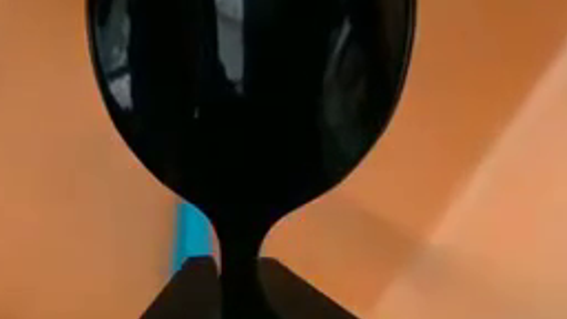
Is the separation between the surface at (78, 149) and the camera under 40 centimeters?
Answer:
Yes.
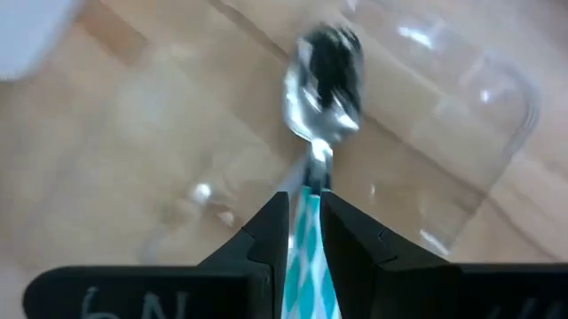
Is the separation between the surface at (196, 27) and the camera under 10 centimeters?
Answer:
No.
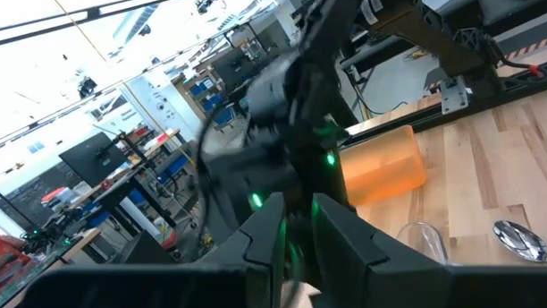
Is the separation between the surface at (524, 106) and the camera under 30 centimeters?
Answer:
No.
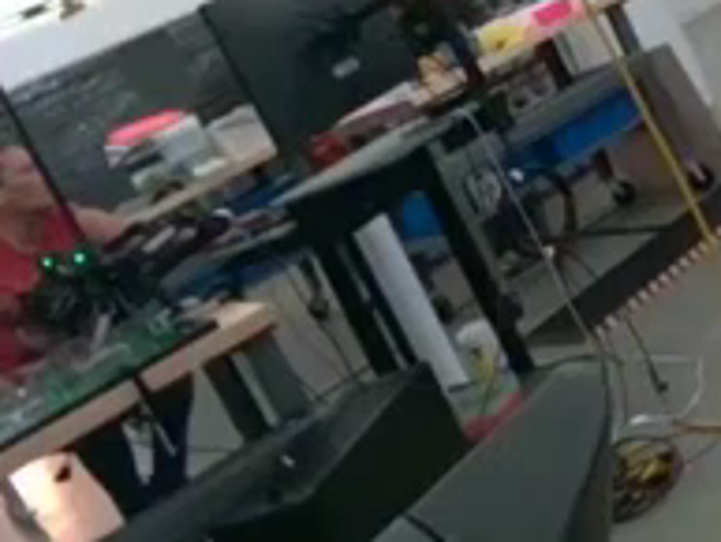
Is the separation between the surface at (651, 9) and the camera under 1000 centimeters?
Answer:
Yes.
